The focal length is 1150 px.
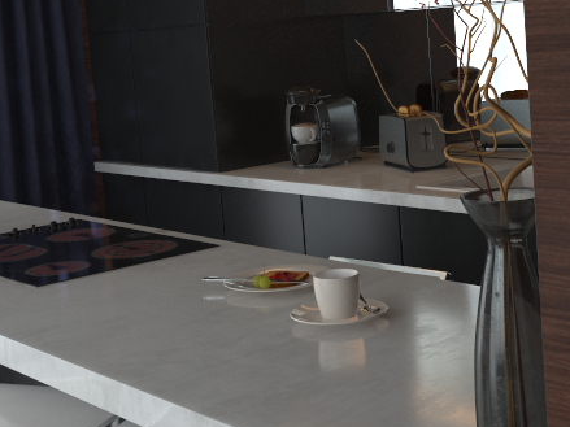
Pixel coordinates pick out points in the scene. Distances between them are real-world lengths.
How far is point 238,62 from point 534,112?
3309 mm

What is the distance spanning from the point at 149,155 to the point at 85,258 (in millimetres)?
1887

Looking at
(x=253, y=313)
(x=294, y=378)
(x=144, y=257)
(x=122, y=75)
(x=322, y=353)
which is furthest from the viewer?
(x=122, y=75)

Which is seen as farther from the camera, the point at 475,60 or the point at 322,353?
the point at 475,60

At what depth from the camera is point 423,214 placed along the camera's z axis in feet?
11.5

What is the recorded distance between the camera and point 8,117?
15.9 ft

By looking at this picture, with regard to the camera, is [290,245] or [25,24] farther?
[25,24]

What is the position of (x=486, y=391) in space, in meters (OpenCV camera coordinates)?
(0.74, 0.65, 4.24)

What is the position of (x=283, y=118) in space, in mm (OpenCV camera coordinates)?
(-5, -377, 4535)

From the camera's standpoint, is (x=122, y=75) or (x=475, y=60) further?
(x=122, y=75)

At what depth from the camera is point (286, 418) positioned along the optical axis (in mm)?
1642

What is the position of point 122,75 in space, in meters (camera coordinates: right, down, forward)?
(-0.68, -0.58, 4.83)

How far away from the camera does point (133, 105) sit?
15.7ft

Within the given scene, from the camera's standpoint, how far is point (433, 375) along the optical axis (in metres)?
1.77

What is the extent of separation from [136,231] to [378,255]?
34.1 inches

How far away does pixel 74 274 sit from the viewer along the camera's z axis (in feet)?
8.94

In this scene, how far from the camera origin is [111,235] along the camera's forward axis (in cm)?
320

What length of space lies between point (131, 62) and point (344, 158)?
3.44 ft

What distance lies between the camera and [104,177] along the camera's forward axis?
5.10 m

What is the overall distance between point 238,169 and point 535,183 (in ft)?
10.8

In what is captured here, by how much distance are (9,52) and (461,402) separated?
12.2 feet

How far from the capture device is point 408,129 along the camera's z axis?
12.9ft

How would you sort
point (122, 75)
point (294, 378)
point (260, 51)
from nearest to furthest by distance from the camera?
point (294, 378)
point (260, 51)
point (122, 75)
